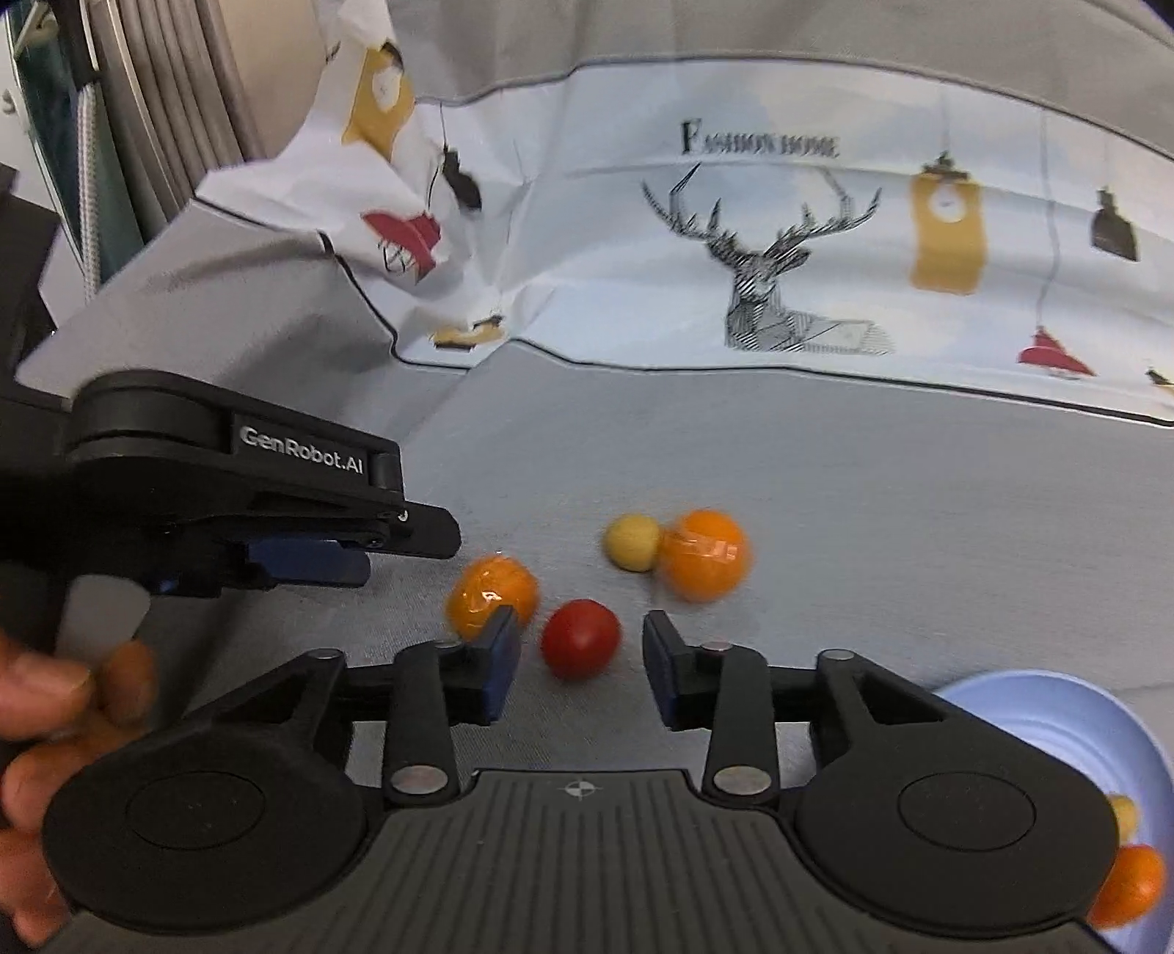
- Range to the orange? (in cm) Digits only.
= 22.1
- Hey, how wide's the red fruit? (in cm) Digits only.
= 3.1
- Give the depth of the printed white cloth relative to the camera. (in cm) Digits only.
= 38.5
